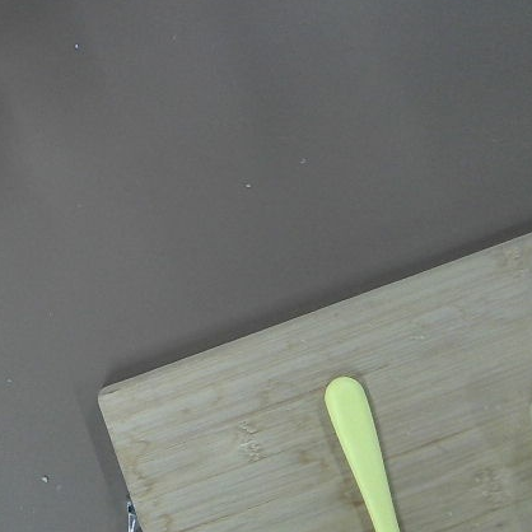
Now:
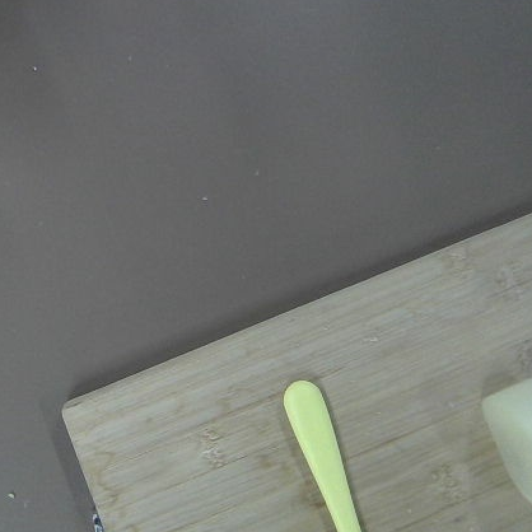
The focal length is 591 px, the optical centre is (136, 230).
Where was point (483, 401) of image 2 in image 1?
[531, 405]
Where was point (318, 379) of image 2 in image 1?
[361, 376]
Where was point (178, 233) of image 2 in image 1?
[221, 221]
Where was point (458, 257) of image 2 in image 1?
[513, 256]
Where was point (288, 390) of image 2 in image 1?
[329, 385]
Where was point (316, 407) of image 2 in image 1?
[357, 404]
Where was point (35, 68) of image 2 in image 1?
[78, 45]
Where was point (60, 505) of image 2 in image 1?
[93, 491]
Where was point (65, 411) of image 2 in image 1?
[101, 398]
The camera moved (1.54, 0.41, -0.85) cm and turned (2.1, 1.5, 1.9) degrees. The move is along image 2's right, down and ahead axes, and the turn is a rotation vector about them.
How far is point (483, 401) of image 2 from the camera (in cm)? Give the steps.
Same point in image 1: (531, 405)
Lens distortion: small
Corrected for the turn = (531, 405) rotated by (-2.1, -1.5, -1.9) degrees = (519, 413)
Shift in x = 519 − 483 = 36 px
Pixels from centre = 519 − 136 = 383 px
Depth = (focal length × move right − pixels from centre × move ahead) / shift = (591 × 1.54 − 383 × (-0.85)) / 36 = (910.14 − (-325.55)) / 36 = 1235.69 / 36 = 34.3 cm
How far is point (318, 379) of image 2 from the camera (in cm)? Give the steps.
Same point in image 1: (361, 376)
Lens distortion: small
Corrected for the turn = (361, 376) rotated by (-2.1, -1.5, -1.9) degrees = (351, 390)
Shift in x = 351 − 318 = 33 px
Pixels from centre = 351 − 136 = 215 px
Depth = (focal length × move right − pixels from centre × move ahead) / shift = (591 × 1.54 − 215 × (-0.85)) / 33 = (910.14 − (-182.75)) / 33 = 1092.89 / 33 = 33.1 cm
